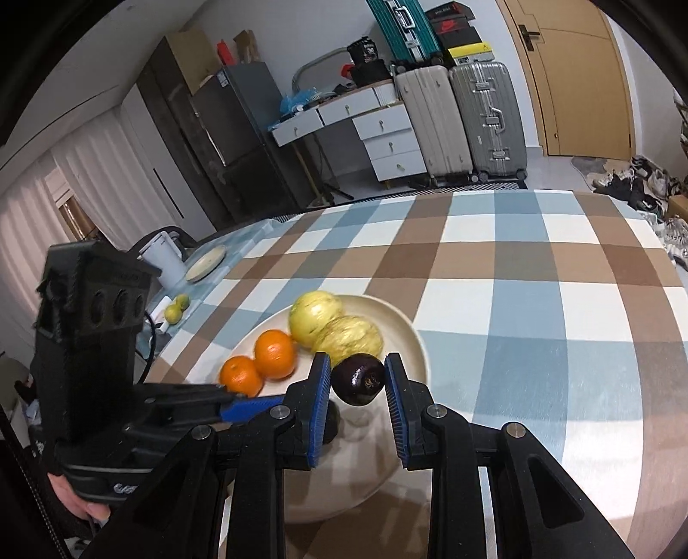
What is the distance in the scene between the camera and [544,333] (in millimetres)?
167

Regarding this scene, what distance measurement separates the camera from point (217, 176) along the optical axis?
2279 millimetres

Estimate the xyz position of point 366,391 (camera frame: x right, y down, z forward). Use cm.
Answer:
(0.5, 4.2, 11.4)

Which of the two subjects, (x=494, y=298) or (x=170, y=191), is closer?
(x=494, y=298)

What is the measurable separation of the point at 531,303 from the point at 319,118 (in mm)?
1967

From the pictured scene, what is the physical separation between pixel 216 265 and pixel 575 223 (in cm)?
99.9

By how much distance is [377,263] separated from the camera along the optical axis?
0.321 m

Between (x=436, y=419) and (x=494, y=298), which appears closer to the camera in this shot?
(x=436, y=419)

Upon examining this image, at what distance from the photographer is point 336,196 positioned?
2200 millimetres

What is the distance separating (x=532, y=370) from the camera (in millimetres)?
152

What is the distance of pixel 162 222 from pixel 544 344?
373.1 cm

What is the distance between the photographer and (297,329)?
0.721ft

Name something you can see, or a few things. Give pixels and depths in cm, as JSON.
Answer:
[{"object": "wrinkled yellow fruit", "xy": [351, 340], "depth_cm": 17.9}, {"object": "white kettle", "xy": [164, 258], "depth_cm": 91.6}, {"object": "small plate", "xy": [207, 262], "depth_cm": 89.2}, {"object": "cream plate", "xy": [419, 344], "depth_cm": 17.4}]

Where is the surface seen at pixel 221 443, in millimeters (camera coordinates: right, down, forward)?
(-41, 44, 64)

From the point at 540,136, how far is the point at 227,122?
2696 mm

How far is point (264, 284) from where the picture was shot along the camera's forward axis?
39.8 centimetres

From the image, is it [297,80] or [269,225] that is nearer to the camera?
[269,225]

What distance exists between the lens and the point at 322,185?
7.891 feet
